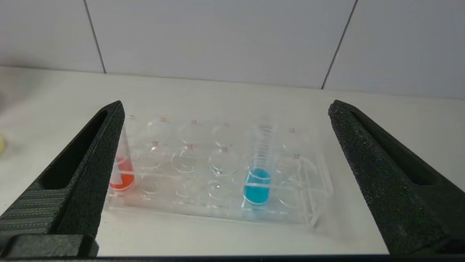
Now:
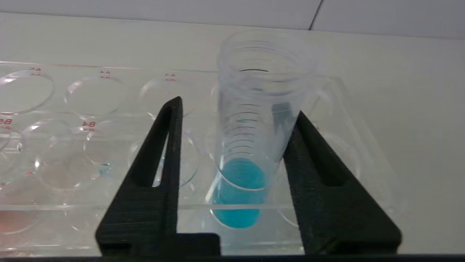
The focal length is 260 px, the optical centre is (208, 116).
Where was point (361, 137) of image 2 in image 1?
[324, 162]
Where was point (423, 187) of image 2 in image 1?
[359, 194]
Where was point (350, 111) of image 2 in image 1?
[319, 146]
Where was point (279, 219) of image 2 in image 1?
[264, 205]
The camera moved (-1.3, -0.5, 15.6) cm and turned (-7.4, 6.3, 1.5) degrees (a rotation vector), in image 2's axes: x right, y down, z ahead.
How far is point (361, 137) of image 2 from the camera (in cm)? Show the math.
In image 1: (324, 162)
Lens distortion: small
Without the rotation = (324, 162) rotated by (7.4, -6.3, -1.5) degrees = (291, 124)
Parallax in x = 291 − 361 = -70 px
Pixels from centre = 291 − 208 = 83 px
Depth = (focal length × move right − pixels from centre × move ahead) / parallax = (260 × (-1.3) − 83 × 15.6) / (-70) = (-338 − 1294.8) / (-70) = -1632.8 / (-70) = 23.3 cm
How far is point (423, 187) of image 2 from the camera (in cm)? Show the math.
In image 1: (359, 194)
Lens distortion: small
Without the rotation = (359, 194) rotated by (7.4, -6.3, -1.5) degrees = (321, 152)
Parallax in x = 321 − 423 = -102 px
Pixels from centre = 321 − 208 = 113 px
Depth = (focal length × move right − pixels from centre × move ahead) / parallax = (260 × (-1.3) − 113 × 15.6) / (-102) = (-338 − 1762.8) / (-102) = -2100.8 / (-102) = 20.6 cm
